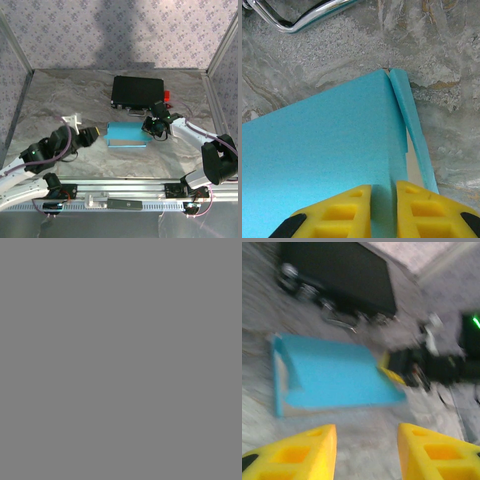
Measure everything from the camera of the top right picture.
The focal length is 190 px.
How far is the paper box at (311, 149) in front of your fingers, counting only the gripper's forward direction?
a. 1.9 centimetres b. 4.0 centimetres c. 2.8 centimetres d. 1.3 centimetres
b
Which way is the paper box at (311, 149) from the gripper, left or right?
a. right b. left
b
